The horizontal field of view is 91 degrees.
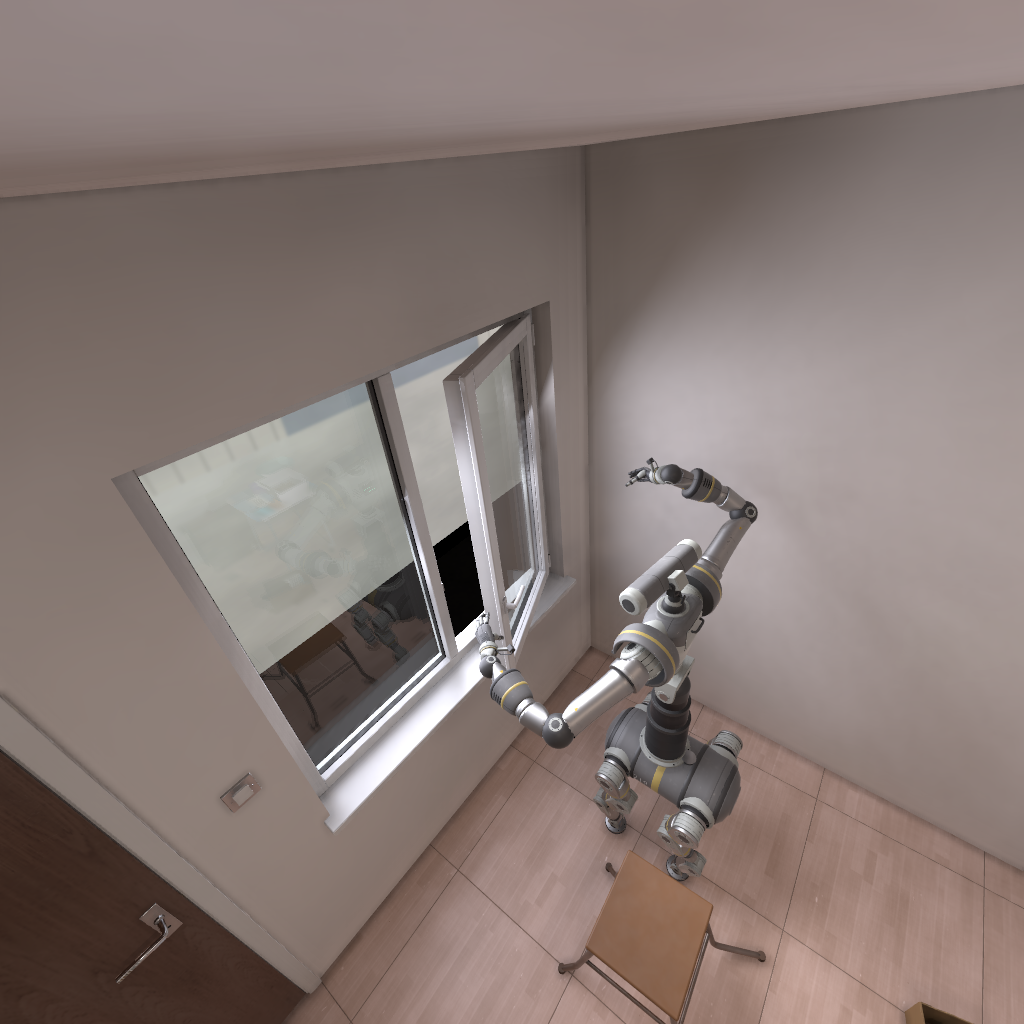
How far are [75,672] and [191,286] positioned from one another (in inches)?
31.66

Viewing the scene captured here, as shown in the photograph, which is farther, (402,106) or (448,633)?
(448,633)

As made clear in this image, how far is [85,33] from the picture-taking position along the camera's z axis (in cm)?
12.6

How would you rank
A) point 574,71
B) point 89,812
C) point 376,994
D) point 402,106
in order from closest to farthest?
1. point 574,71
2. point 402,106
3. point 89,812
4. point 376,994

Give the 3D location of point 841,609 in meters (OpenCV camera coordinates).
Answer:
(1.305, 0.386, 1.963)

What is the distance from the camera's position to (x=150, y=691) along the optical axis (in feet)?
3.694

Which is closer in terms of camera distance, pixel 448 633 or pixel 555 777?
pixel 448 633

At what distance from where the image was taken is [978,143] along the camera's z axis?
3.806 feet

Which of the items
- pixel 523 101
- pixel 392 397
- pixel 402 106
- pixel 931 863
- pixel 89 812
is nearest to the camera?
pixel 402 106

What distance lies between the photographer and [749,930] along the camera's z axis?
1.963 m

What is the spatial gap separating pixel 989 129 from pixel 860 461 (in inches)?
34.67

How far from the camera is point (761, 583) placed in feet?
7.015

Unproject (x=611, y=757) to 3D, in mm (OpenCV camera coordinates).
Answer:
(412, 1017, 2053)

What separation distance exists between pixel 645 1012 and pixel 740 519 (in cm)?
170.9

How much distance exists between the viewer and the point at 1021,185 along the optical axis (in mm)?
1151

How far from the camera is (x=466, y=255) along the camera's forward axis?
4.773ft

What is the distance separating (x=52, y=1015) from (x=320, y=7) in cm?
198.5

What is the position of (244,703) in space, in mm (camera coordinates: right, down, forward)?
(-716, 512, 1326)

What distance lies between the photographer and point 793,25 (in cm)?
21.6

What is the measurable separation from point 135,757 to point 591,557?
2101 millimetres

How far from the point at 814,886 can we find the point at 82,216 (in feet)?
10.136

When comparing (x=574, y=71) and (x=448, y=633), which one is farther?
(x=448, y=633)

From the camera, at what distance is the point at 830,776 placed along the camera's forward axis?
240.0 centimetres
